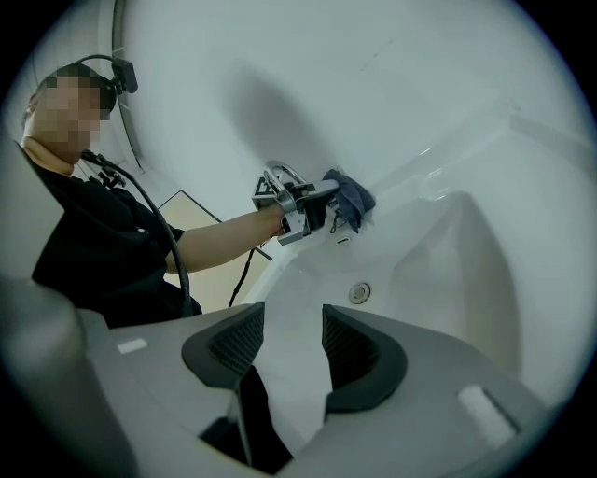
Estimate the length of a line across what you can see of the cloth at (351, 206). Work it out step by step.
True span ≈ 12.7 cm
Opposite edges: (347, 176), (355, 231)
Span in the image = √((355 − 347)² + (231 − 176)²) = 56 px
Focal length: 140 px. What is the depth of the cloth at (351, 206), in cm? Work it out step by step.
Distance = focal length × true span / span in the image = 140 × 12.7 / 56 = 31.8 cm
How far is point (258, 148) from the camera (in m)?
0.436
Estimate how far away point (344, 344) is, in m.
0.072
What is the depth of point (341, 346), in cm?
7.4
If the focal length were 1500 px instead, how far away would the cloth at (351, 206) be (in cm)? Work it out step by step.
Distance = focal length × true span / span in the image = 1500 × 12.7 / 56 = 340.2 cm
